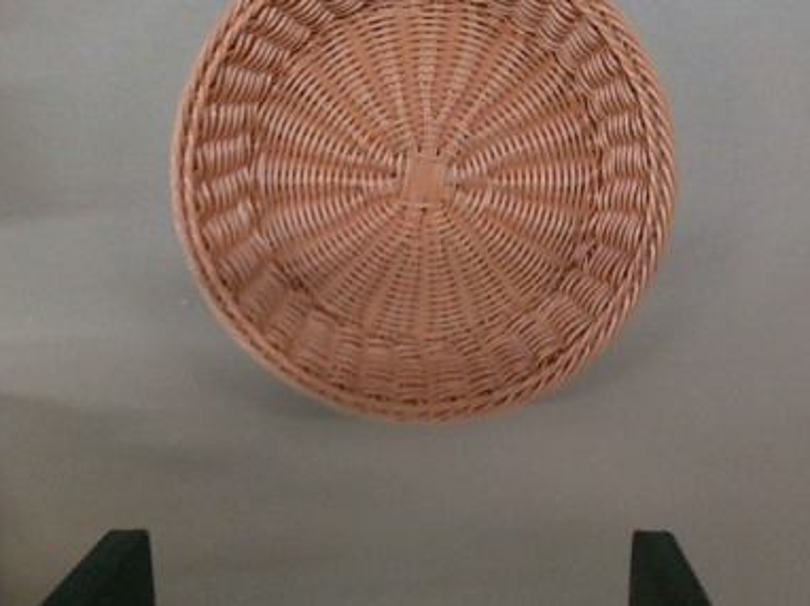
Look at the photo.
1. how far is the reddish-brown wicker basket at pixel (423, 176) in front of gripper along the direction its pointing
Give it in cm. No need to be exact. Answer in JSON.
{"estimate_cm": 37}
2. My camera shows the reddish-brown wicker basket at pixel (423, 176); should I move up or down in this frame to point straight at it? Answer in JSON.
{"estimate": "up"}
